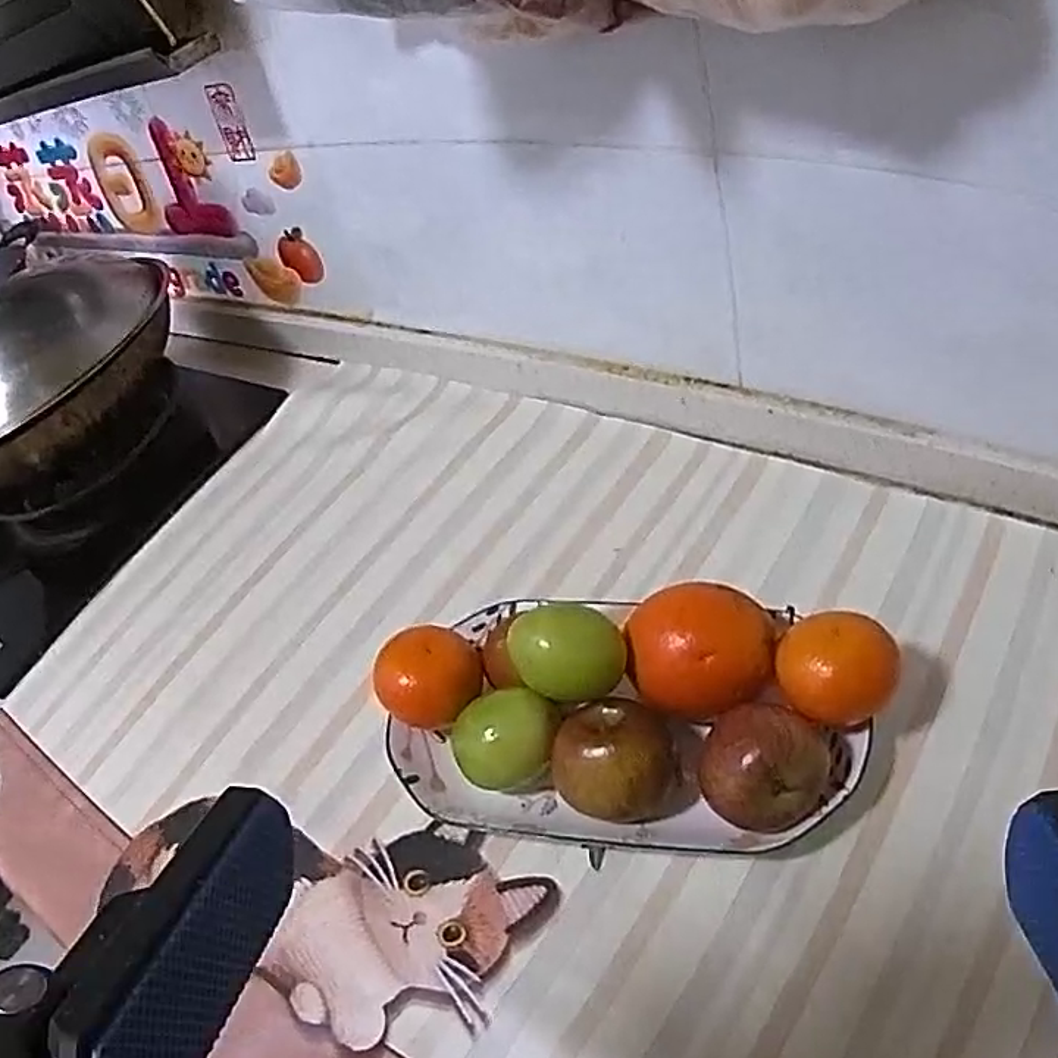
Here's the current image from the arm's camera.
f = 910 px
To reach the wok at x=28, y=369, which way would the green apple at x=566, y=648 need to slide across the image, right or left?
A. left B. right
A
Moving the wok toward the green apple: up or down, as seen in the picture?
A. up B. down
B
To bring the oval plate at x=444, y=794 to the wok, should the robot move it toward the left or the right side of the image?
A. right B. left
B
